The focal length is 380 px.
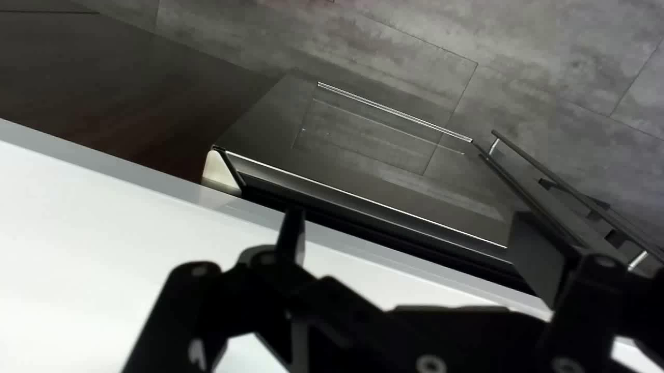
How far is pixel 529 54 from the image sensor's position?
1.138 meters

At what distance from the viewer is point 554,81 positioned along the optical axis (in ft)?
3.835

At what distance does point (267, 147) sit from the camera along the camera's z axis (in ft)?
1.428

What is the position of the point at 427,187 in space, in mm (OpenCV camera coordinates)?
(128, 0, 521)

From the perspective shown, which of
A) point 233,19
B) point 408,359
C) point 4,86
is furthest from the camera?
point 233,19

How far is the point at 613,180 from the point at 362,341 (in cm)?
154.5

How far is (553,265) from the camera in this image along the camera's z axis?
0.421 feet

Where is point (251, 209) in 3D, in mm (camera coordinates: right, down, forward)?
(-82, 22, 378)

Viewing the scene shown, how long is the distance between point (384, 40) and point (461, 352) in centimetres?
113.5

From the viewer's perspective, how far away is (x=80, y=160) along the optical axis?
0.353 m

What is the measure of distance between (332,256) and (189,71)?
588 mm

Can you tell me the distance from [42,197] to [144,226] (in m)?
0.098

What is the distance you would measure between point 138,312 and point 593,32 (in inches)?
52.31

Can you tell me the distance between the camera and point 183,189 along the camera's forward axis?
0.370 m

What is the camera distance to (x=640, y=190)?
51.67 inches

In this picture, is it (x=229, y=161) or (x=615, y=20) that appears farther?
(x=615, y=20)

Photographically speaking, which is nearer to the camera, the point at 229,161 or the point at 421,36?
the point at 229,161

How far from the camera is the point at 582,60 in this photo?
1.144 metres

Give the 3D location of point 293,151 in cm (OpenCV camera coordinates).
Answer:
(-4.9, -4.5, 46.0)

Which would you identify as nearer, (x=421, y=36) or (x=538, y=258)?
(x=538, y=258)

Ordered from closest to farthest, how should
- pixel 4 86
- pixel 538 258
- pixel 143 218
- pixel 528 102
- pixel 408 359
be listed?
pixel 408 359 → pixel 538 258 → pixel 143 218 → pixel 4 86 → pixel 528 102

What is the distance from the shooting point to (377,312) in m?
0.086

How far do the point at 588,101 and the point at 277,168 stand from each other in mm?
1197
